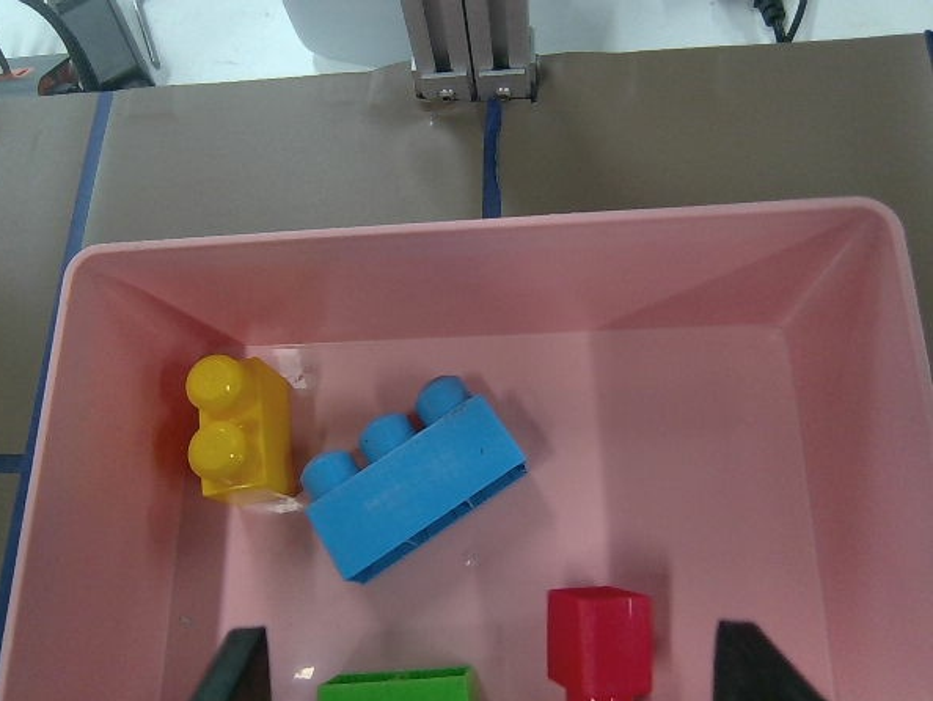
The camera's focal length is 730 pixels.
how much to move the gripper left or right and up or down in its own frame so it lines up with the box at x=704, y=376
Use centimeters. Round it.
right: 12; up: 4
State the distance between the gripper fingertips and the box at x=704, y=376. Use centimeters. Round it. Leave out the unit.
23
